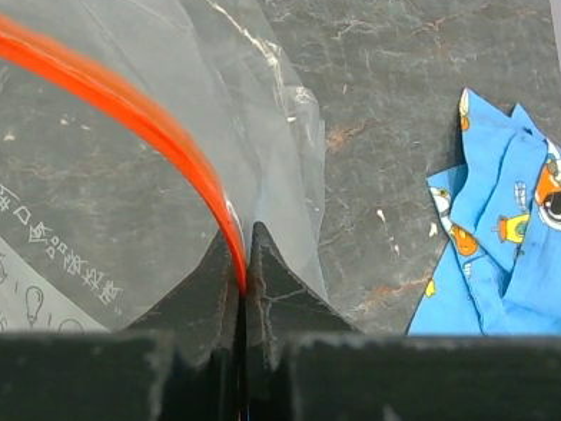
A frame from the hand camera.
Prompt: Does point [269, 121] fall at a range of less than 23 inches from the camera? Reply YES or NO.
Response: YES

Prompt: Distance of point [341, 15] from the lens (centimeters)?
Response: I'd say 37.8 centimeters.

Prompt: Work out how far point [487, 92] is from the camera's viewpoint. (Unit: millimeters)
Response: Maybe 453 millimeters.

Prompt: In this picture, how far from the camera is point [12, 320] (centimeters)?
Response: Approximately 23.4 centimeters.

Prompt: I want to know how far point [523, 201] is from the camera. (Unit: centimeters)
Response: Point [523, 201] sits about 41.5 centimeters away.

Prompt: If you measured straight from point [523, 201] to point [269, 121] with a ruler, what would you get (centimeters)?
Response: About 21.0 centimeters, straight-line.

